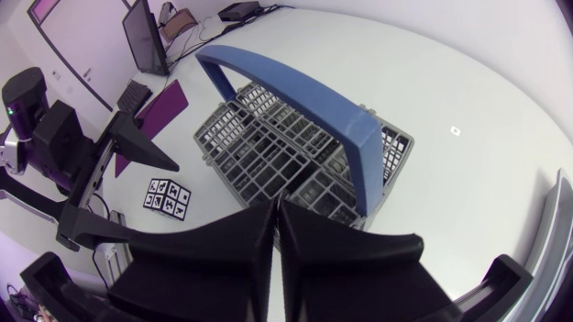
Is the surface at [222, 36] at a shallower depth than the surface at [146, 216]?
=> No.
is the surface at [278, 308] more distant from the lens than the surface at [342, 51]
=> No.
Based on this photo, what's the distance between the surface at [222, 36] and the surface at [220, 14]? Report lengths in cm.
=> 24 cm.
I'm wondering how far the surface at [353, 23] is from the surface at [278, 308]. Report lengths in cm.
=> 69 cm.
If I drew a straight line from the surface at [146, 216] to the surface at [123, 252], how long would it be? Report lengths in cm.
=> 11 cm.
